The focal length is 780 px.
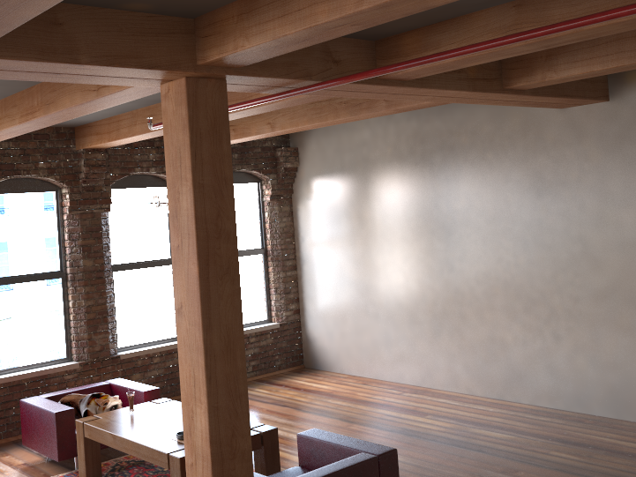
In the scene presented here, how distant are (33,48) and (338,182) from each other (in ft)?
22.5

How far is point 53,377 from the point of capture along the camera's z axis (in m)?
8.87

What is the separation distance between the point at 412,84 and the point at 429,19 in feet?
2.68

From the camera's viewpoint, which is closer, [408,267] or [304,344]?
[408,267]

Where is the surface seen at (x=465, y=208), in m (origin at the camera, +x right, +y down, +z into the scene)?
(1.67, -0.34, 8.88)

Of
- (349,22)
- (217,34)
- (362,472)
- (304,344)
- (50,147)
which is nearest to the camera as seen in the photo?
(349,22)

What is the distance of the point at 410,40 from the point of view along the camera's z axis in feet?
16.7

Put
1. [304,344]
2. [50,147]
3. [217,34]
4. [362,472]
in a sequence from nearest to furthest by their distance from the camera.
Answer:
1. [217,34]
2. [362,472]
3. [50,147]
4. [304,344]

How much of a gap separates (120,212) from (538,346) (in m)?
5.14

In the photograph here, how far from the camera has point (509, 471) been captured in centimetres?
653

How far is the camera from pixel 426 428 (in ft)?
25.9

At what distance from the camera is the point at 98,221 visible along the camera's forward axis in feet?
30.3

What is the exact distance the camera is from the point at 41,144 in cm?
874

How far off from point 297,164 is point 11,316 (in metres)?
4.28

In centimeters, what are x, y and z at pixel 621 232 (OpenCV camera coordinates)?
(291, -6, 750)

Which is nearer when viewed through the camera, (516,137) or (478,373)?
(516,137)

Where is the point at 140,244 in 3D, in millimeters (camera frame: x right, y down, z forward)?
(-2217, 73, 9807)

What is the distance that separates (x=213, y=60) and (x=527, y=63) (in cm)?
292

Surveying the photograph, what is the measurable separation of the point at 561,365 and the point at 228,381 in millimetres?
4650

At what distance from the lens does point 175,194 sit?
15.2 ft

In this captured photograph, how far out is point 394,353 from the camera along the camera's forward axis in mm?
9913

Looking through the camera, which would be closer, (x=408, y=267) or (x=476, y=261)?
(x=476, y=261)

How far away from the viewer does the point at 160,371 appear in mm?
9754
